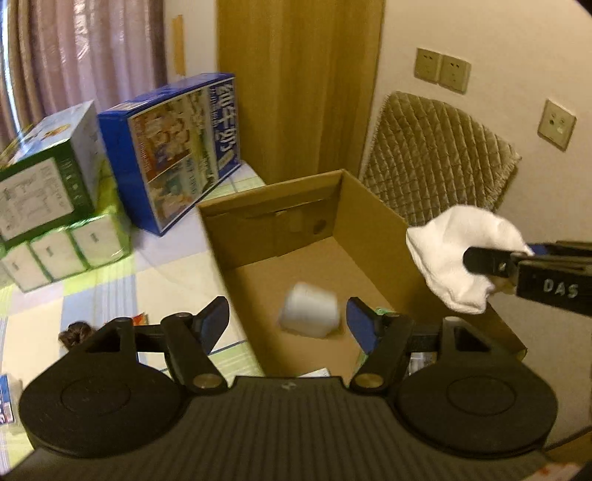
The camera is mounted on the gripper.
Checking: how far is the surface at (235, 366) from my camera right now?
around 0.301 meters

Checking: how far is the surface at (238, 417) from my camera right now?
around 0.048 meters

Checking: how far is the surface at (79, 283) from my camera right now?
around 0.363 meters

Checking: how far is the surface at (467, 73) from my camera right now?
around 0.492 meters

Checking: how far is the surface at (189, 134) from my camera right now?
around 0.439 meters

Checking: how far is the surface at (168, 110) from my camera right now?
around 0.375 meters

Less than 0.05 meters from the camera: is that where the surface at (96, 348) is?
no

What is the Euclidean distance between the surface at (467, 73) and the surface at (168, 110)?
around 0.674 meters

